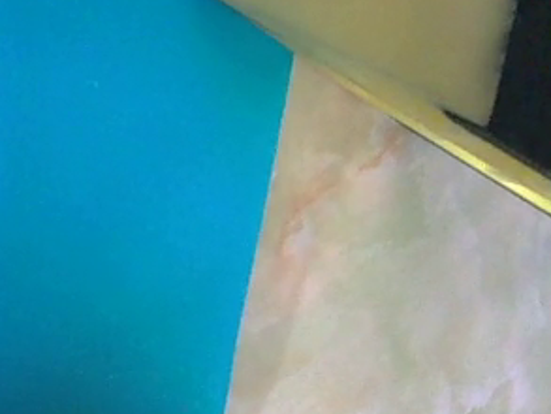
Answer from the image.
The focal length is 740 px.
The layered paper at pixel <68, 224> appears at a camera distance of 7.3 centimetres.
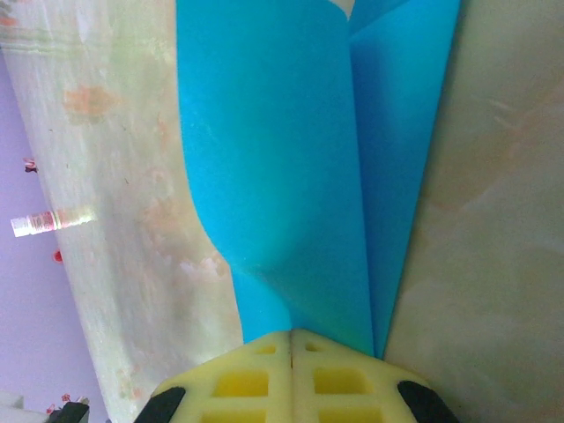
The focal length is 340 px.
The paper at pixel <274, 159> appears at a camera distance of 6.4 centimetres.
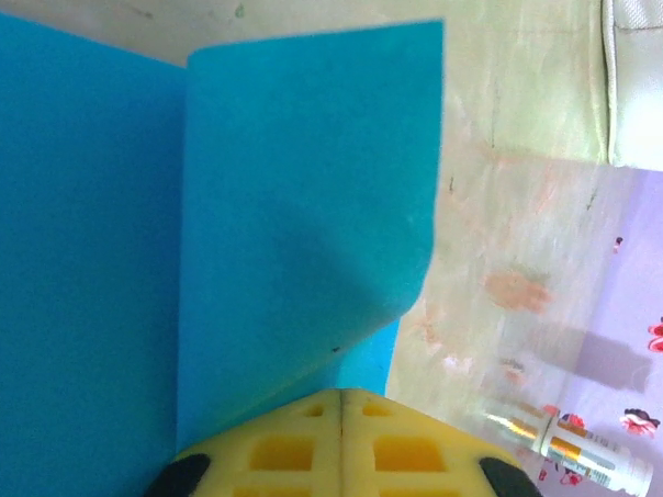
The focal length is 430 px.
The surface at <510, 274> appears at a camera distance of 19.6 centimetres.
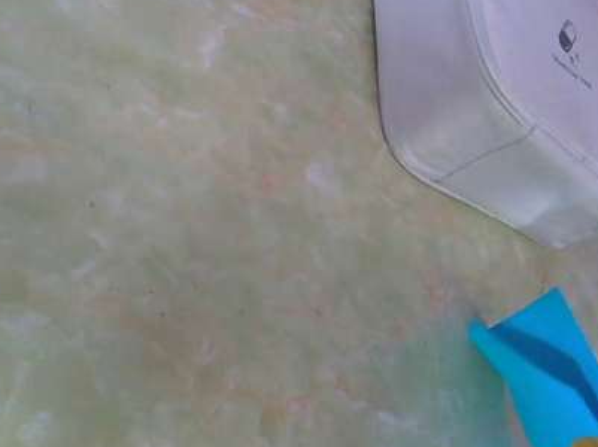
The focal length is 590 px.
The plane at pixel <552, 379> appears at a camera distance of 34.7 centimetres.
